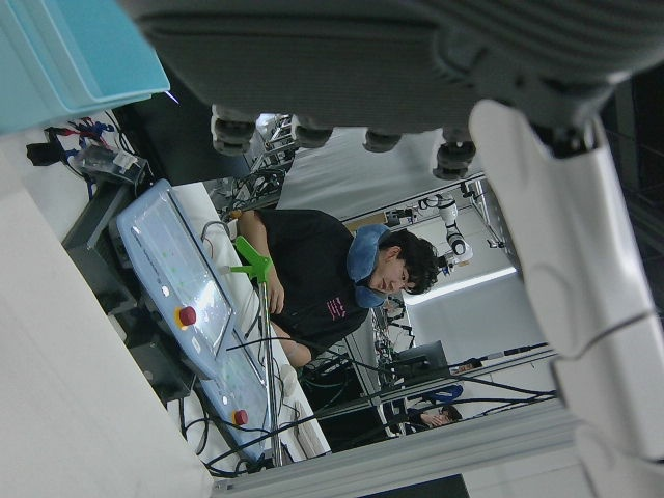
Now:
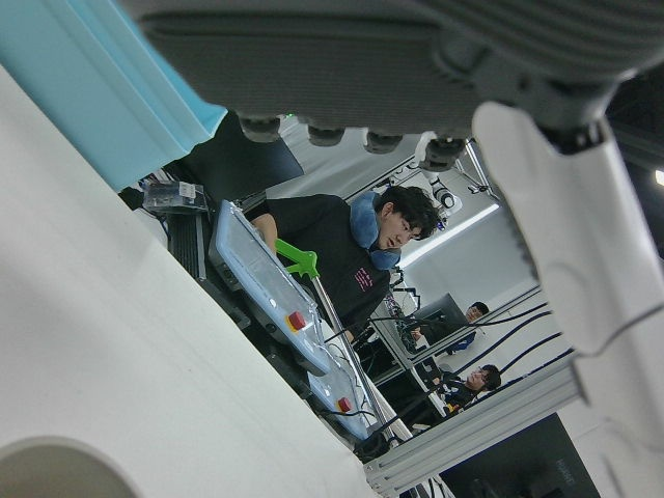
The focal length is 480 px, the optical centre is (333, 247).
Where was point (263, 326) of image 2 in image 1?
[149, 312]
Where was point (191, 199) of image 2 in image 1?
[123, 169]
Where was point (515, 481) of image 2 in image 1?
out of view
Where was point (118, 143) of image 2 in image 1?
[3, 86]
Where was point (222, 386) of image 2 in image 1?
[31, 354]
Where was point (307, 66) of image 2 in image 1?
on the gripper
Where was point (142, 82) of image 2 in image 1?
[33, 31]
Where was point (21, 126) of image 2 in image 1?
out of view
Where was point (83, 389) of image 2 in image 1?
out of view
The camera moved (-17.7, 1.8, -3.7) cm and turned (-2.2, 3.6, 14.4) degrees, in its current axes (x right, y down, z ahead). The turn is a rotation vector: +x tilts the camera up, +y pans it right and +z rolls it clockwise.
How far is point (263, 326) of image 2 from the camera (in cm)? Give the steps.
Match in image 1: (149, 312)
Lens distortion: small
With the camera's turn undone = (149, 312) rotated by (2.2, -3.6, -14.4) degrees = (135, 343)
Parallax in x = 135 - 263 = -128 px
Pixels from centre = 135 - 333 = -198 px
Depth = (focal length * move right - pixels from centre * move ahead) / parallax = (480 * (-17.7) - (-198) * (-3.7)) / (-128) = (-8496 - 732.6) / (-128) = -9228.6 / (-128) = 72.1 cm
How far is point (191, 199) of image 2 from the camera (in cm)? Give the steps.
Match in image 1: (123, 169)
Lens distortion: small
With the camera's turn undone = (123, 169) rotated by (2.2, -3.6, -14.4) degrees = (69, 208)
Parallax in x = 69 - 191 = -122 px
Pixels from centre = 69 - 333 = -264 px
Depth = (focal length * move right - pixels from centre * move ahead) / parallax = (480 * (-17.7) - (-264) * (-3.7)) / (-122) = (-8496 - 976.8) / (-122) = -9472.8 / (-122) = 77.6 cm
